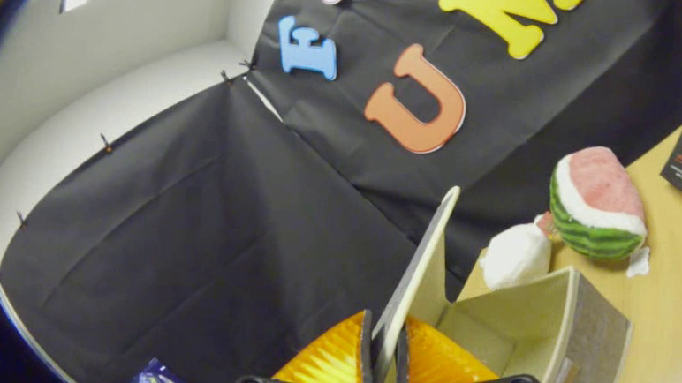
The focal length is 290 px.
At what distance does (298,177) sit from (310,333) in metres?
0.672

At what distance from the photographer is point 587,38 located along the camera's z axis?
0.376 m

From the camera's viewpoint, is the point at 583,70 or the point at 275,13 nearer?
the point at 583,70

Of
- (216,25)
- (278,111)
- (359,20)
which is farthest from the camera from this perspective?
(216,25)

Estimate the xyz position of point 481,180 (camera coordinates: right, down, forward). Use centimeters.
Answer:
(43.6, -3.8, 80.9)

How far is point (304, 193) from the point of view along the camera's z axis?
109.8 centimetres

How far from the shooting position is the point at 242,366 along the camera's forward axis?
746 mm

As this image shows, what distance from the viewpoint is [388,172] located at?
1.052 metres

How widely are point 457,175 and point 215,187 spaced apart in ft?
2.861

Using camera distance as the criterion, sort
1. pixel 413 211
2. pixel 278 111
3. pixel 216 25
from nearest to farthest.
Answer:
pixel 413 211
pixel 278 111
pixel 216 25

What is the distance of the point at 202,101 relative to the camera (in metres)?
1.169

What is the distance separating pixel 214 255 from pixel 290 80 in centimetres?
89.0

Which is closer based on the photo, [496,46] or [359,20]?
[496,46]

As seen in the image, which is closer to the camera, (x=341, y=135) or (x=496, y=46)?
(x=496, y=46)

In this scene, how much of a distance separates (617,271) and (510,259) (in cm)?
20.7

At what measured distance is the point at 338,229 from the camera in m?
1.057

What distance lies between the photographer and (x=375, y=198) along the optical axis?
1142 millimetres

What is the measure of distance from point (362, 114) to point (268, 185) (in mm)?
473

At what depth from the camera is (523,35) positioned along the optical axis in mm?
500

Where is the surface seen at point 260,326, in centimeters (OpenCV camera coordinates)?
(-29.7, 52.0, 84.1)

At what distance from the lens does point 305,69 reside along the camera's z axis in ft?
3.571

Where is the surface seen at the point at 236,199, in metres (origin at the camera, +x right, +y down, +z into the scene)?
(-0.397, 0.034, 1.023)

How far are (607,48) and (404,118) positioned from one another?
2.281 ft
